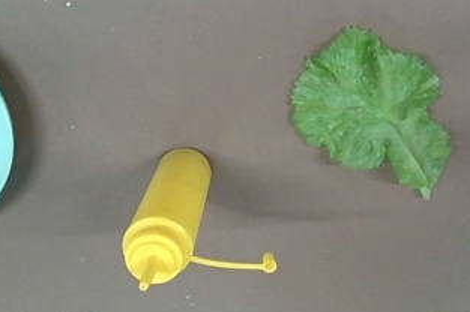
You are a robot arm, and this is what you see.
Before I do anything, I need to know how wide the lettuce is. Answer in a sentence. The span of the lettuce from edge to edge is 146 mm.
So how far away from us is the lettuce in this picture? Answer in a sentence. The lettuce appears at a camera distance of 496 mm.
